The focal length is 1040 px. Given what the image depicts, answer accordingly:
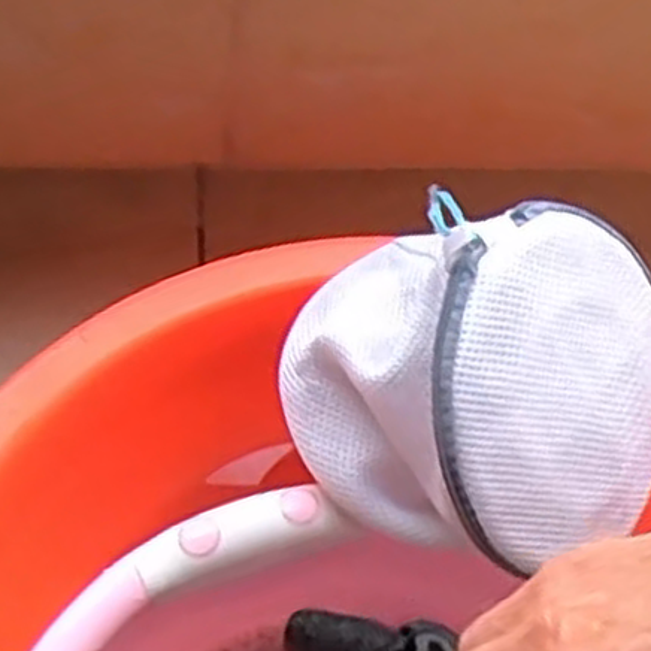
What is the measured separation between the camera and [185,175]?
75.7 cm

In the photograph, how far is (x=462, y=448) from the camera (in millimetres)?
444

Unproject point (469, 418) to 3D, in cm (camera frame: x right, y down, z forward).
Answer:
(5.9, 3.8, 44.4)

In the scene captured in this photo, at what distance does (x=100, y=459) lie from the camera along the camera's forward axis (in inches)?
22.14

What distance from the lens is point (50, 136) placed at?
0.719 m

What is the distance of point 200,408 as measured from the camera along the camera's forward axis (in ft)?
1.942

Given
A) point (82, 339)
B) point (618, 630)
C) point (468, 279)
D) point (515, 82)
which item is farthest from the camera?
point (515, 82)

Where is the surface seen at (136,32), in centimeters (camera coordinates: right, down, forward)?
(-12.0, -18.7, 64.2)

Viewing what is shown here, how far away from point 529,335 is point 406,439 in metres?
0.072

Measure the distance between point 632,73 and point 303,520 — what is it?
39.7cm

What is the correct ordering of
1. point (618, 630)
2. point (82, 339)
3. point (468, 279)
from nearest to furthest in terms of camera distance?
point (618, 630) < point (468, 279) < point (82, 339)

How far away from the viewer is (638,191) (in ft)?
2.603

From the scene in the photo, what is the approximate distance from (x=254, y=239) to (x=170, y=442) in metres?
0.204

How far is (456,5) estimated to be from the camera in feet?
2.073

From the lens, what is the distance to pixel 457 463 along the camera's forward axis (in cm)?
44.3

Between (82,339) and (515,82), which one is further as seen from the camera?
(515,82)

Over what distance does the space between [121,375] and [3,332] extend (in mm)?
190

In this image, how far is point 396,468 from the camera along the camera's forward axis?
1.595ft

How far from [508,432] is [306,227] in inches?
12.90

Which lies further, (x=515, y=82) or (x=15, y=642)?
(x=515, y=82)

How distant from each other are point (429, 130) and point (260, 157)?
0.406 feet

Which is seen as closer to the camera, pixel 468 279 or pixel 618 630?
pixel 618 630

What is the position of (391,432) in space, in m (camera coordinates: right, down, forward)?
(0.029, 0.047, 0.476)
